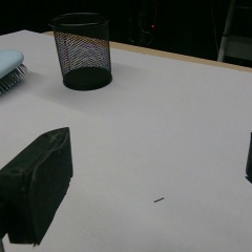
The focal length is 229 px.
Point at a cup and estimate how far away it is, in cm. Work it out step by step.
Location: (80, 50)
Edges: (57, 52), (110, 50)
Size in the image = √((110 - 57)² + (52 - 50)²) = 53 px
Real size ≈ 7.8 cm
Distance = focal length × real size / size in the image = 229 × 7.8 / 53 = 33.7 cm
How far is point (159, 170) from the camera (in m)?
0.225
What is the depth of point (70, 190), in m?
0.206
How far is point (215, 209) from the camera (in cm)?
19.0
